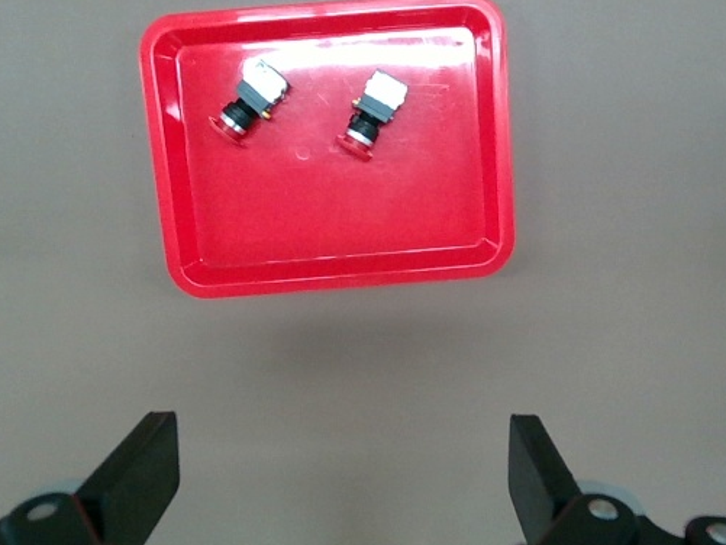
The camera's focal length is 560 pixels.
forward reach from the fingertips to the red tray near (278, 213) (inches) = 15
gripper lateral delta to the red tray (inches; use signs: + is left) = +4
